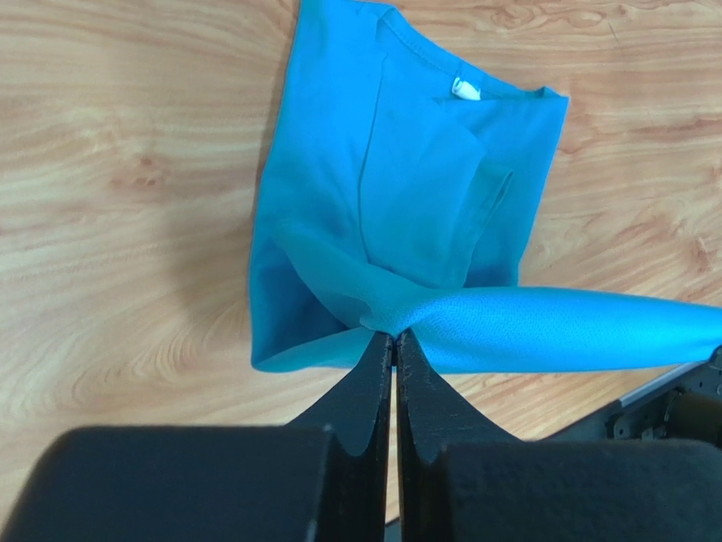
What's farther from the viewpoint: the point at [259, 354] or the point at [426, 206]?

point at [426, 206]

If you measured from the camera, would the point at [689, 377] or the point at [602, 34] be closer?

point at [602, 34]

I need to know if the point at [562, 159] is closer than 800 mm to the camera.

yes

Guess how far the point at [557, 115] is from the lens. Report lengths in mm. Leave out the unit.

395

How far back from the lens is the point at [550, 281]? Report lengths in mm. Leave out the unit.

418

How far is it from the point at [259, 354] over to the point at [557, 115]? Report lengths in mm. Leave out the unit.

303

